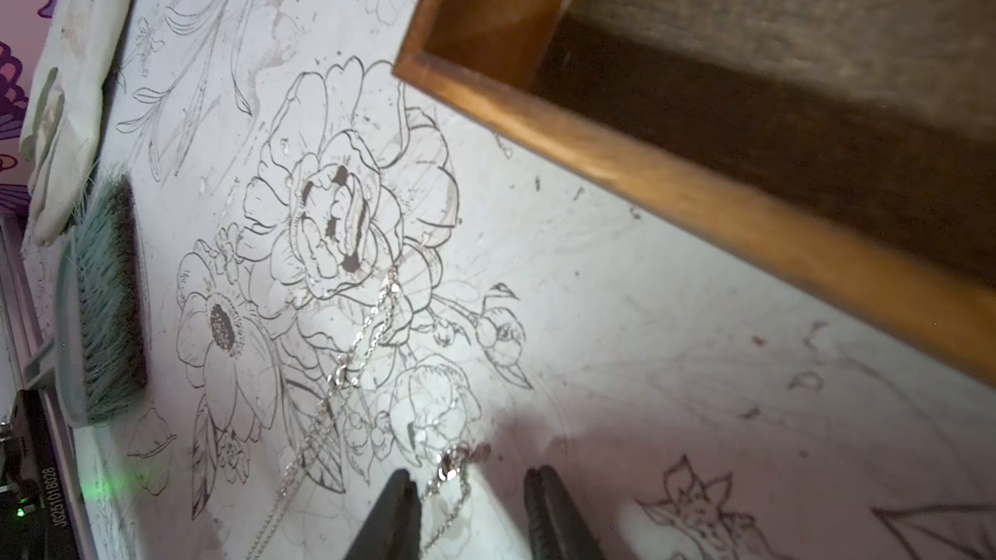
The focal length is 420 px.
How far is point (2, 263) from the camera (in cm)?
42.1
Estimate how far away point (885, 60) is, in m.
0.068
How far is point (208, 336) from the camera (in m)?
0.189
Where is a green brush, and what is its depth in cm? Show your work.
Pixel: (93, 355)
Opposite edges: (74, 226), (89, 423)
Size in the image = √((89 - 74)² + (423 - 226)²) = 198 px
Actual size ≈ 11.9 cm
Depth = focal length · actual size / size in the image = 420 · 11.9 / 198 = 25.2 cm
